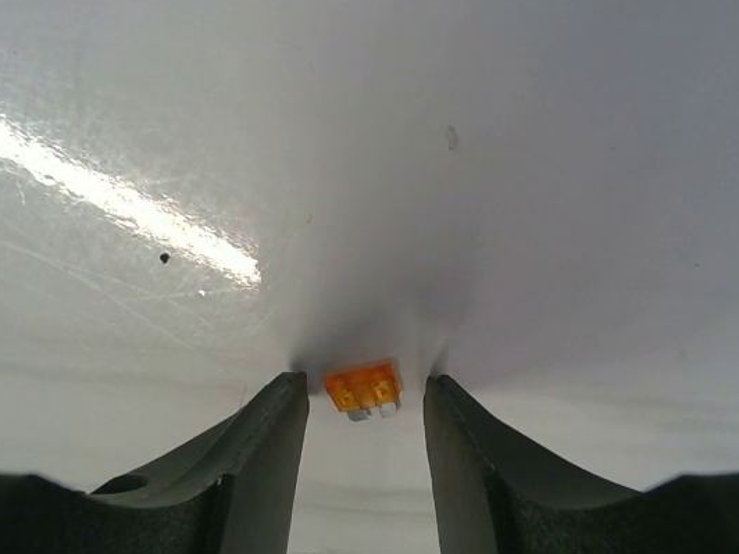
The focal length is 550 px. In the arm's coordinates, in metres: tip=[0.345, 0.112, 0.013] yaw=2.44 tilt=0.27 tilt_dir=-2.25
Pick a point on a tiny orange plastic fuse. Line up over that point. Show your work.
Tiny orange plastic fuse: at (363, 389)
Where the gripper would land: (354, 383)
Offset right in the image: about 0.003 m
Offset up in the image: about -0.002 m
Image right, in the arm's axes = (cos(yaw), sin(yaw)) = (cos(2.44), sin(2.44)) = (-0.764, 0.645)
Image up, in the arm's axes = (-sin(yaw), cos(yaw)) = (-0.645, -0.764)
Move = offset right * image right + offset up * image up = 0.003 * (-0.764, 0.645) + (-0.002) * (-0.645, -0.764) = (-0.001, 0.003) m
New position = tip + move = (0.345, 0.112) + (-0.001, 0.003) = (0.344, 0.115) m
Distance to move = sqrt((-0.001)^2 + 0.003^2) = 0.003 m
Already lined up (within 0.02 m)? 0.003 < 0.02, so yes
